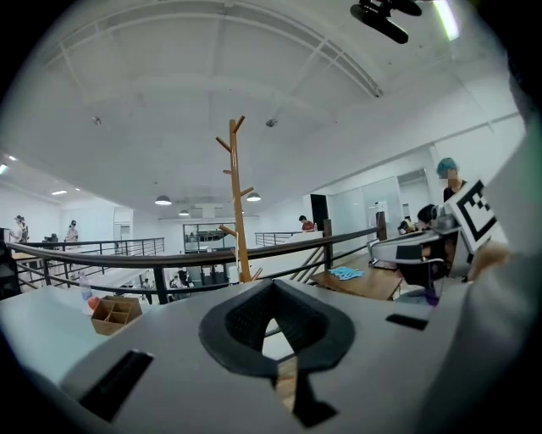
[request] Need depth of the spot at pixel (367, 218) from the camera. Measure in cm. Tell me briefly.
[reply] Close to 382 cm.
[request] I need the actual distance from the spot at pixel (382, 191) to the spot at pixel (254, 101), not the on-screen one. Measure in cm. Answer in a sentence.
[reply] They're about 441 cm apart.
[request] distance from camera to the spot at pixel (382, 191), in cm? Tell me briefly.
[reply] Close to 334 cm.
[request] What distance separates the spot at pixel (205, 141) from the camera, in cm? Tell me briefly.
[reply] About 291 cm from the camera.
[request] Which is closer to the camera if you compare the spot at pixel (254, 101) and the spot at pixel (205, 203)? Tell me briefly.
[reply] Going with the spot at pixel (254, 101).
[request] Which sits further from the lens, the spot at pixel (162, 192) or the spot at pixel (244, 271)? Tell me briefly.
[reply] The spot at pixel (162, 192), I'd say.
